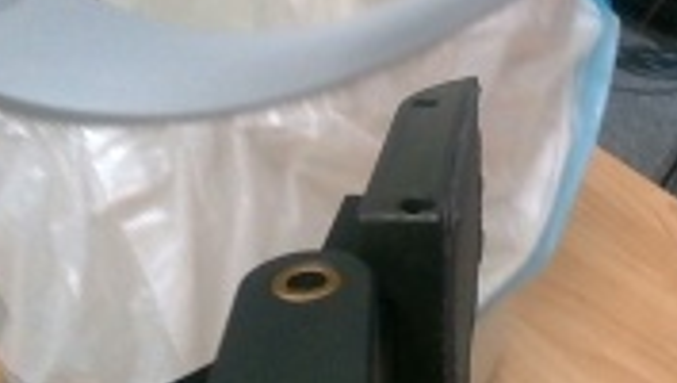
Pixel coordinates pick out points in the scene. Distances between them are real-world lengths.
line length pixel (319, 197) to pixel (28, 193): 6.7 cm
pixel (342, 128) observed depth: 21.1 cm
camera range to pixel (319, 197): 22.0 cm
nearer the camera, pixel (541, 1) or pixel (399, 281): pixel (399, 281)
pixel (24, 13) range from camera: 21.6 cm
